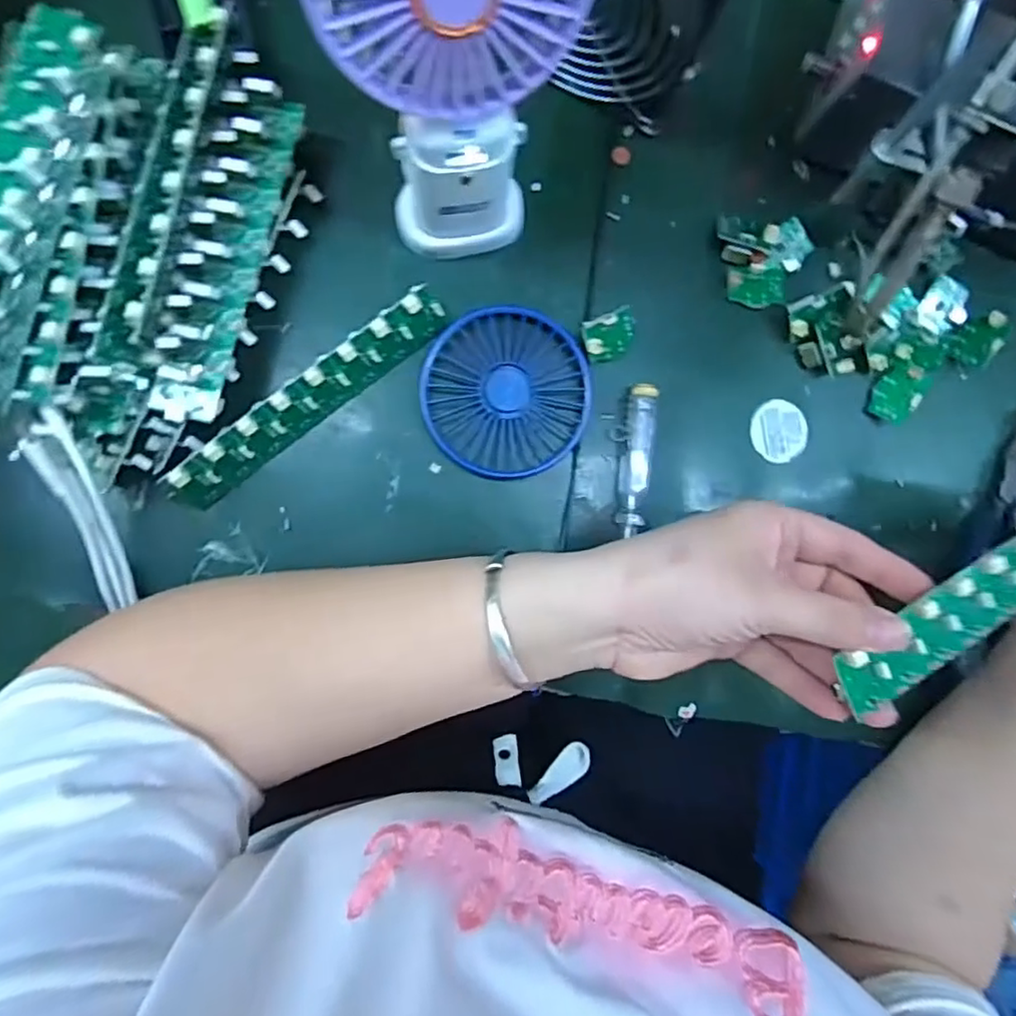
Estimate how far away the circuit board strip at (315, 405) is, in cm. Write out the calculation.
Endpoints: (175, 499), (439, 300)
True size ~ 16.3 cm
Size in pixels = sqrt((439 - 175)**2 + (499 - 300)**2) = 331 px
Focal length ~ 640 px
Depth = focal length * true size / size in pixels = 640 * 16.3 / 331 = 31.5 cm
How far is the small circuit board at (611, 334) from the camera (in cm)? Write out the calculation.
Endpoints: (582, 344), (635, 323)
True size ~ 3.0 cm
Size in pixels = sqrt((635 - 582)**2 + (344 - 323)**2) = 57 px
Depth = focal length * true size / size in pixels = 640 * 3.0 / 57 = 33.7 cm
